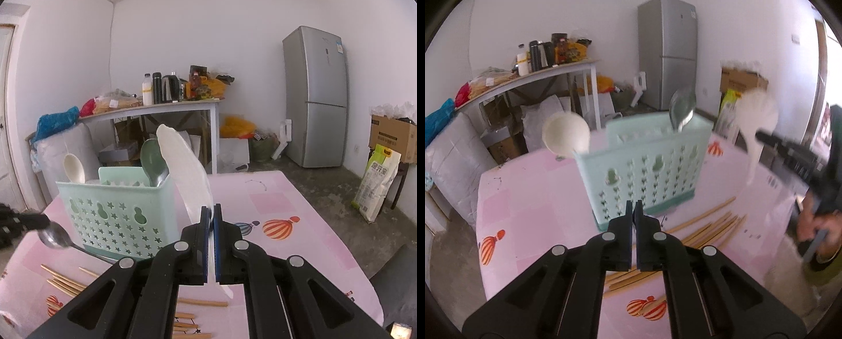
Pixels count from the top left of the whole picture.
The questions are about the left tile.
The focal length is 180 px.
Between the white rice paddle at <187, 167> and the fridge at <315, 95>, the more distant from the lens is the fridge.
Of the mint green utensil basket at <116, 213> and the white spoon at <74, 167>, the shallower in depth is the mint green utensil basket.
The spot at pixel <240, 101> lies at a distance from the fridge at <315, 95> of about 0.988m.
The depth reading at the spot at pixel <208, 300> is 0.186m.
